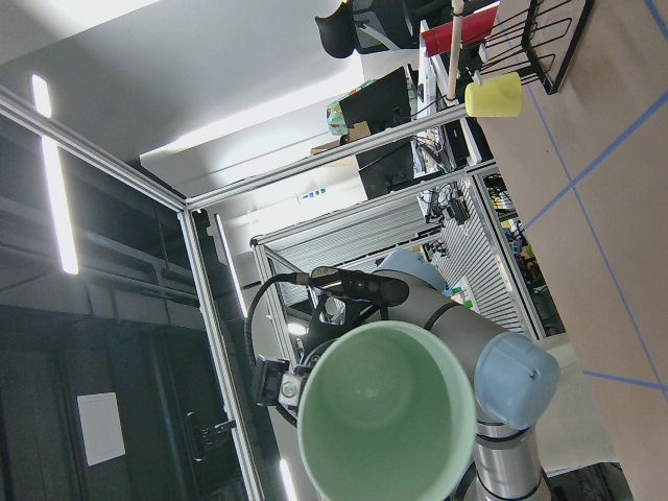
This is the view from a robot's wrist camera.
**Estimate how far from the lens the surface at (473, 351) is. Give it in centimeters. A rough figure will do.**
39 centimeters

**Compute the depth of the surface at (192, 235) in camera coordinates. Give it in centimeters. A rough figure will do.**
151 centimeters

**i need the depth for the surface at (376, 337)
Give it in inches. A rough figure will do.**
10 inches

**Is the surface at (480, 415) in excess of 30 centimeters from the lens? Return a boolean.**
true

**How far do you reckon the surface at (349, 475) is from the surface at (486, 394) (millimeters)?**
192 millimeters

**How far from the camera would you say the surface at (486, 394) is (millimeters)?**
376 millimeters

